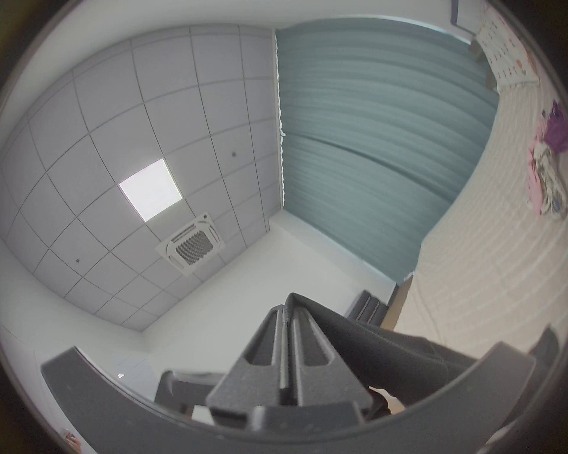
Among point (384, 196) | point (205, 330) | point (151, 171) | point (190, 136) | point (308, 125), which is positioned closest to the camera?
point (151, 171)

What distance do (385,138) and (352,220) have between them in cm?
126.8

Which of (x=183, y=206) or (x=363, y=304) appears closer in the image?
(x=183, y=206)

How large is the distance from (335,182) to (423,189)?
1134 mm

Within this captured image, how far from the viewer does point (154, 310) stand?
2001mm

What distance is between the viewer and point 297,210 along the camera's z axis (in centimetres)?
308.9

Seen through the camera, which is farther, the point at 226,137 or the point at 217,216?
the point at 217,216

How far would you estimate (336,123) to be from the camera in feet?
5.118

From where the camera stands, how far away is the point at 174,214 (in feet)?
5.564

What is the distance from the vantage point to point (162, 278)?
193.7cm

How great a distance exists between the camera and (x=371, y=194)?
1.776 meters

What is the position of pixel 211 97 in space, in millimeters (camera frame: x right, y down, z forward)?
(-793, -1419, 1266)

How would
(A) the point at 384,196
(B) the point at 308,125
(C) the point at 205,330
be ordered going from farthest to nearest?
(C) the point at 205,330, (B) the point at 308,125, (A) the point at 384,196

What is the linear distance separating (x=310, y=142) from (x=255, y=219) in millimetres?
1709

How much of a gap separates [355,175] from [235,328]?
2.803 meters

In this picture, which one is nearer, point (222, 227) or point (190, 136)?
point (190, 136)

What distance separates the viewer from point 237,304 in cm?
236.2

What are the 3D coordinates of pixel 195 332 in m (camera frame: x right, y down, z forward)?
(-1.465, 1.738, 2.010)

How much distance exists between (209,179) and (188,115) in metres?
0.829

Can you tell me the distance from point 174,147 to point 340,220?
2494mm

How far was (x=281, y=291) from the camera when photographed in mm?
2536

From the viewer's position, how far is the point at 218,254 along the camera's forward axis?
265.4 centimetres

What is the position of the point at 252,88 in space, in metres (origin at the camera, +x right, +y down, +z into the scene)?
(-0.405, -1.781, 1.526)
